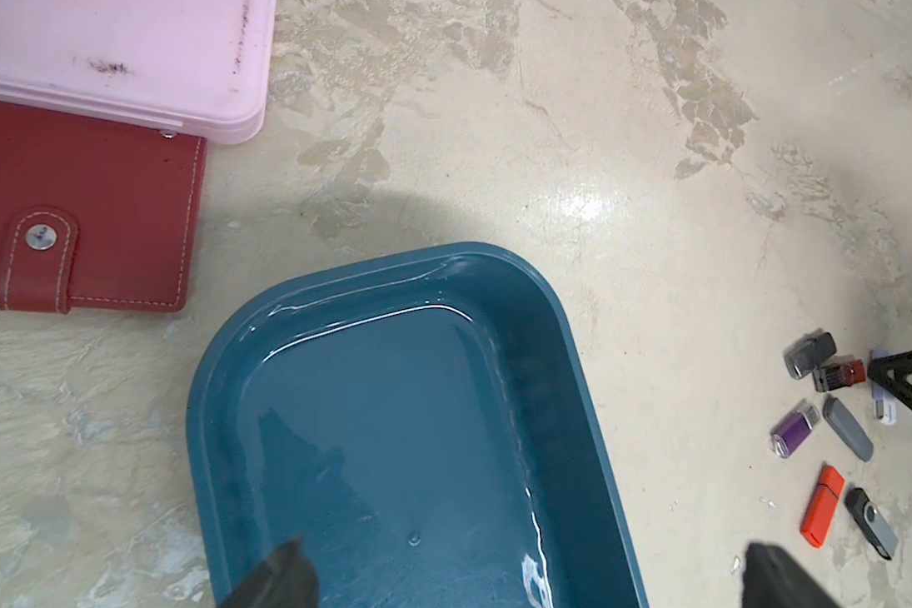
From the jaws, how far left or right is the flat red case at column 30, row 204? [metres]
left: 0.205 m

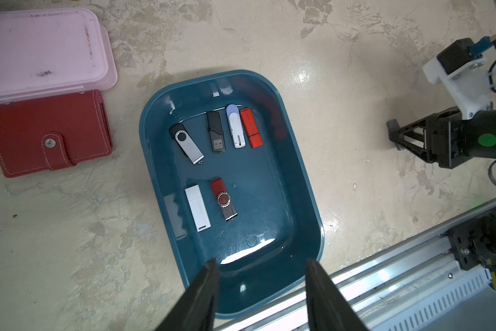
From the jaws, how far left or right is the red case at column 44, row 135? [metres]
left: 0.248 m

